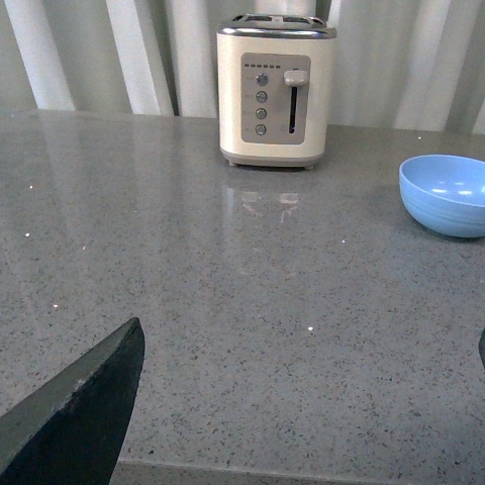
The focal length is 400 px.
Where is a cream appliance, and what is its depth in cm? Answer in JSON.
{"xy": [276, 58], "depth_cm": 48.1}
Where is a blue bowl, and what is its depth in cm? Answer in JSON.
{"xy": [445, 206], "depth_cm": 38.6}
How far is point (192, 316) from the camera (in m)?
0.315
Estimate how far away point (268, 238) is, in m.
0.419
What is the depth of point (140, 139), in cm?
67.6
